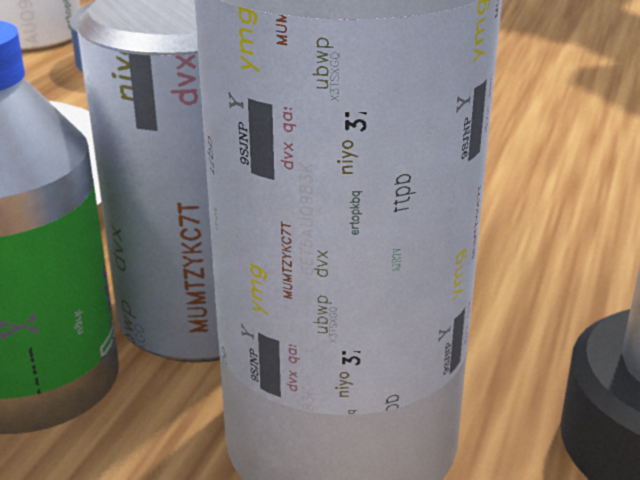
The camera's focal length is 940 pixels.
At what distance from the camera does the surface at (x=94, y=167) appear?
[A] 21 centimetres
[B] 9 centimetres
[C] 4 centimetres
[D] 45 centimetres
[D]

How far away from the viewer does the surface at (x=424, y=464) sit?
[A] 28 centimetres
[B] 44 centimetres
[A]

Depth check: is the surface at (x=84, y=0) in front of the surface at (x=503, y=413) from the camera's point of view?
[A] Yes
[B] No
[B]

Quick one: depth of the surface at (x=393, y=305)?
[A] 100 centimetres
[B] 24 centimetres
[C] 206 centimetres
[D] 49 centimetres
[B]

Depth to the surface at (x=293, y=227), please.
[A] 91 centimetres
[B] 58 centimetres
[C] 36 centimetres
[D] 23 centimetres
[D]

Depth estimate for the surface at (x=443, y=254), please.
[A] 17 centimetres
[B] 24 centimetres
[B]

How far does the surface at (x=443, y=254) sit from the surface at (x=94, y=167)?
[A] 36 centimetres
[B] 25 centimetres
[B]

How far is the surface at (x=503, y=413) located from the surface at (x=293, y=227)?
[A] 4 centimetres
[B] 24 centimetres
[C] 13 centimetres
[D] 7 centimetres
[C]

